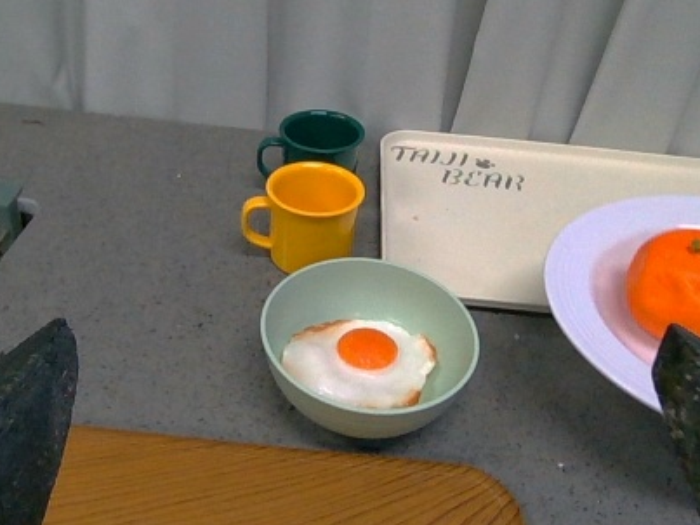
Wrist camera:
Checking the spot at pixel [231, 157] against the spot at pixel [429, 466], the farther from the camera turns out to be the spot at pixel [231, 157].
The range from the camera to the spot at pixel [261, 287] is 0.540 m.
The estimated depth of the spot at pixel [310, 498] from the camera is 0.384 m.
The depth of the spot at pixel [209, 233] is 0.592 m.
